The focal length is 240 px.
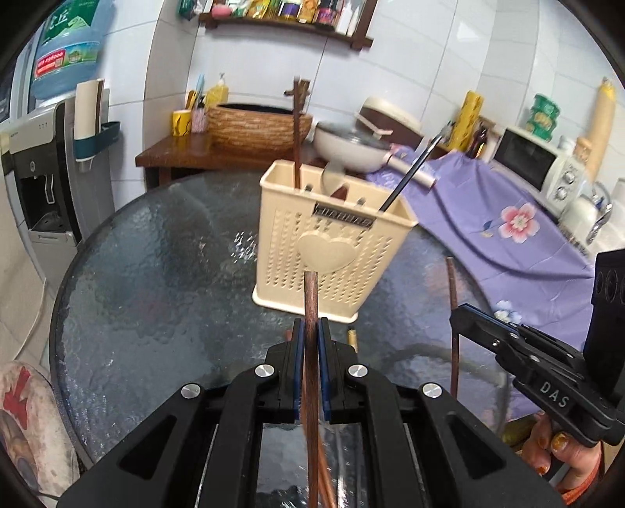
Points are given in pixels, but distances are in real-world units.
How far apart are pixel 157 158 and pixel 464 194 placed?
111.8 centimetres

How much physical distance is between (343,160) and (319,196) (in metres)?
0.620

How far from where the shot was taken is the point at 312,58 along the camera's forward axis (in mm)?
786

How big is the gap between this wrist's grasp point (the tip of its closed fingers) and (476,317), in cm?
11.3

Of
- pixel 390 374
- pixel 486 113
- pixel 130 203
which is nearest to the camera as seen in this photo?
pixel 390 374

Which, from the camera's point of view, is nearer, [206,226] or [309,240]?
[309,240]

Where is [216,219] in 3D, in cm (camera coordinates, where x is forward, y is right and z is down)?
(40.4, -17.3, -7.9)

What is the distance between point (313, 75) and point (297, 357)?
3.830 feet

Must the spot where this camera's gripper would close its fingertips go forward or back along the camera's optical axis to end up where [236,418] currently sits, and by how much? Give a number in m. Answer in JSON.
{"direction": "back", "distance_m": 0.074}

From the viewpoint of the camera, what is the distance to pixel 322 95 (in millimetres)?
920

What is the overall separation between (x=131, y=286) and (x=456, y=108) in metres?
1.571

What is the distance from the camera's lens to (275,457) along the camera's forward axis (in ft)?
0.528

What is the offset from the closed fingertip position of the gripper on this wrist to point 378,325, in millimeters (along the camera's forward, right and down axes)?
(179, 90, 50)

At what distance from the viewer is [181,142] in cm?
71.9

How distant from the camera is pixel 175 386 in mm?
185

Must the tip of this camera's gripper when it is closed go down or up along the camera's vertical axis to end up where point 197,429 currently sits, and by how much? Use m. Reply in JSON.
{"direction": "down", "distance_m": 0.017}

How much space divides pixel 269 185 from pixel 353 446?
25.5 cm

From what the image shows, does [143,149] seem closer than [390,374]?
No

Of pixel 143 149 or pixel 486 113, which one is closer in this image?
pixel 143 149

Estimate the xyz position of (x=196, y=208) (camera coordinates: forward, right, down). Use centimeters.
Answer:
(41.2, -22.1, -10.3)

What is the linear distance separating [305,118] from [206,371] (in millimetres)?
771

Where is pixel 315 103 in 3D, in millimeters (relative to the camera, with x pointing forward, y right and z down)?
(943, 13, -746)

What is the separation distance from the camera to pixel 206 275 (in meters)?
0.303

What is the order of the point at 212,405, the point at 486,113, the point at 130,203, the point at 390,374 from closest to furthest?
1. the point at 212,405
2. the point at 390,374
3. the point at 130,203
4. the point at 486,113

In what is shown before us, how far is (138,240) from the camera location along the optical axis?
0.311 m

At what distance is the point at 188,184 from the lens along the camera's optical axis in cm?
47.7

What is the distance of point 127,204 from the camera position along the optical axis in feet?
1.211
